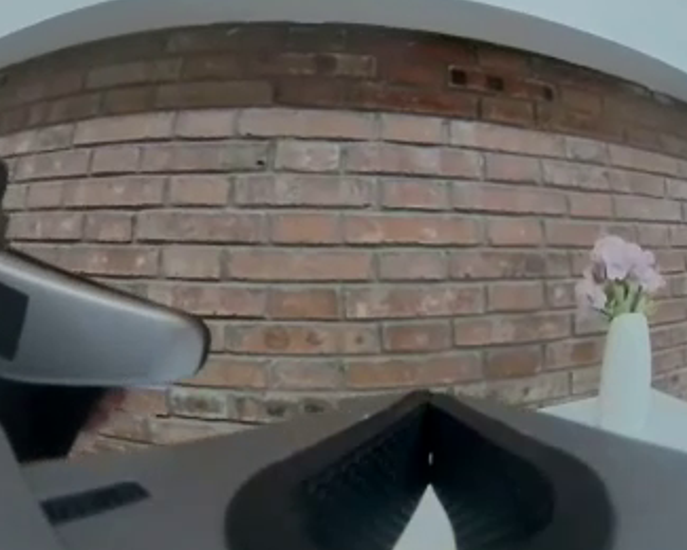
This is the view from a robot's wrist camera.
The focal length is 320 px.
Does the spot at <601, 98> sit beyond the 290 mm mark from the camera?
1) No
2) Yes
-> 2) Yes
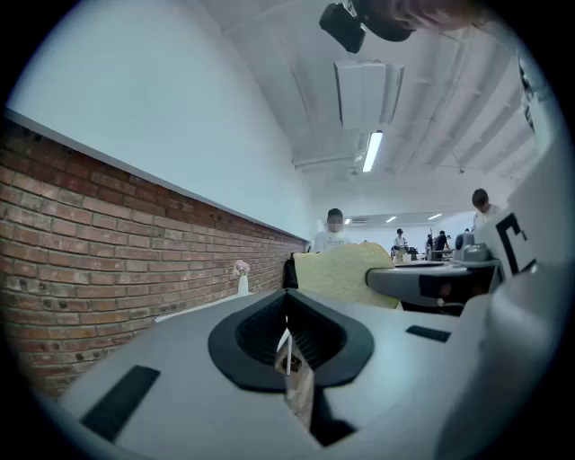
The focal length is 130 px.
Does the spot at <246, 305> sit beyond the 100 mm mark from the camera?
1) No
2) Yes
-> 1) No
